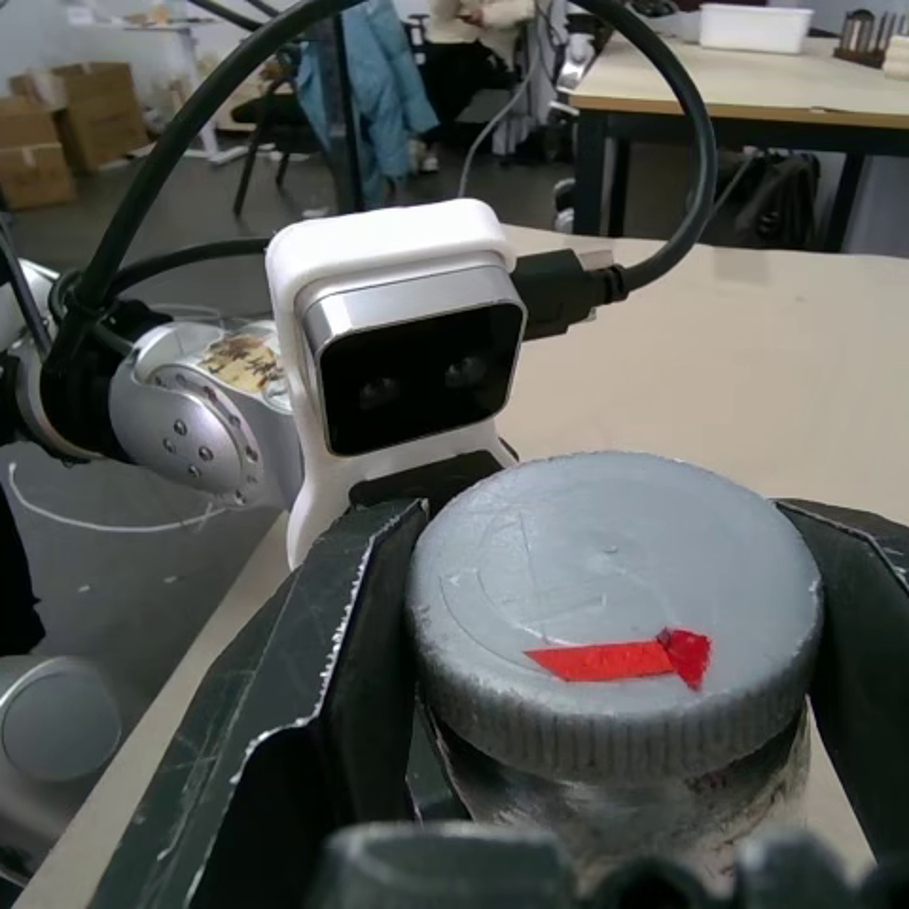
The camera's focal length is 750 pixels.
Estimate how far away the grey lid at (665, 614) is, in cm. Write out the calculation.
Physical size: about 4.3 cm
Opposite edges: (413, 624), (819, 608)
Apparent size = sqrt((819 - 413)^2 + (624 - 608)^2) = 406 px
Distance from the camera = focal length * physical size / apparent size = 750 * 4.3 / 406 = 7.9 cm
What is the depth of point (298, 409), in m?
0.152
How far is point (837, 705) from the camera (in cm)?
8.2
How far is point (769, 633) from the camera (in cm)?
7.6
